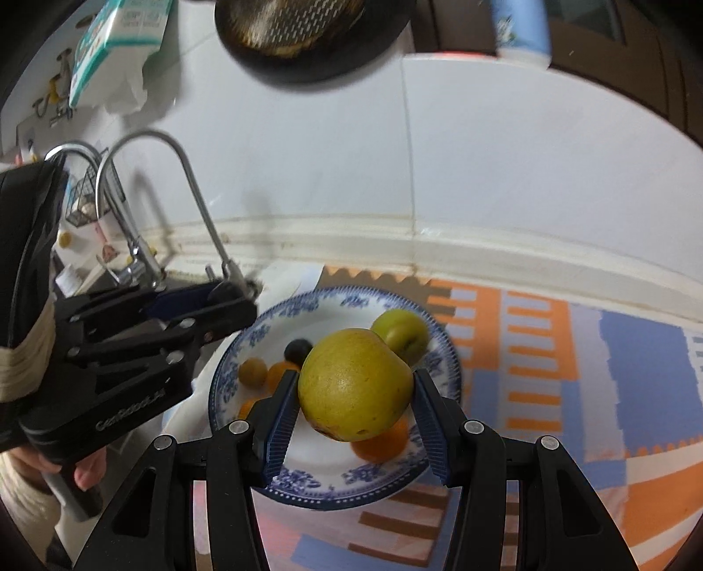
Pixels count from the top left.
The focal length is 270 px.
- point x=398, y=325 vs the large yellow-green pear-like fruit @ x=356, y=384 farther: point x=398, y=325
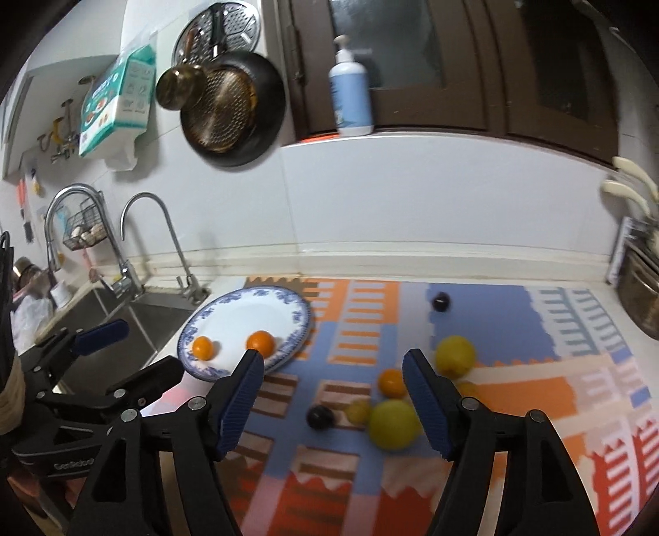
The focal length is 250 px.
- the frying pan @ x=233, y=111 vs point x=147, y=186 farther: point x=147, y=186
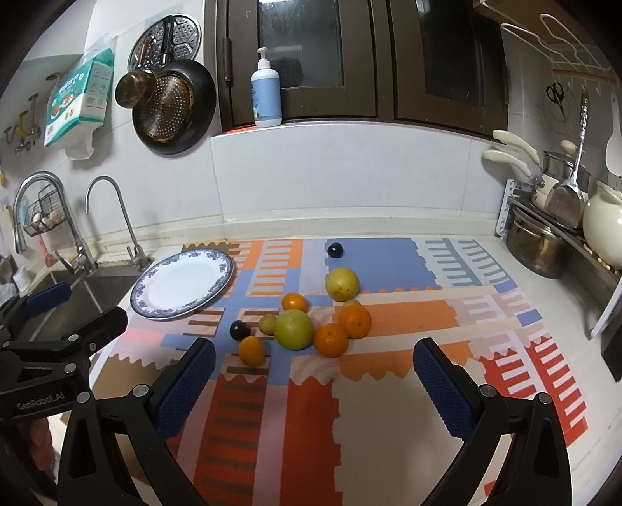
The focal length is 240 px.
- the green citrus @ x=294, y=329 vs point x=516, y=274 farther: point x=516, y=274
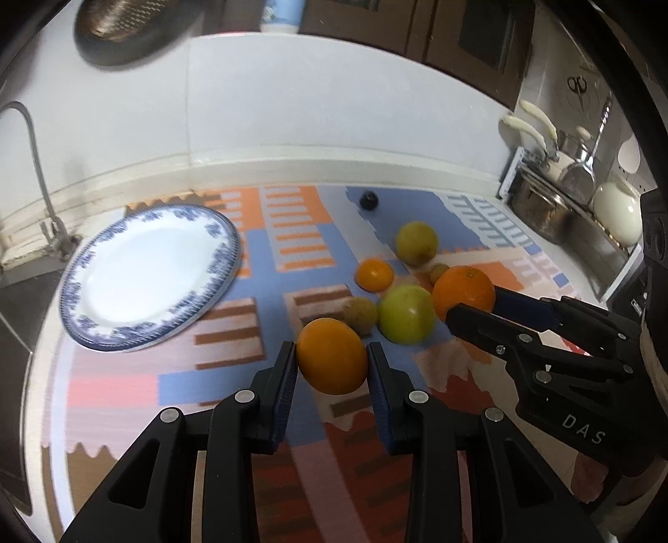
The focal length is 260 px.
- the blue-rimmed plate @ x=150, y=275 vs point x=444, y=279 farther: blue-rimmed plate @ x=150, y=275
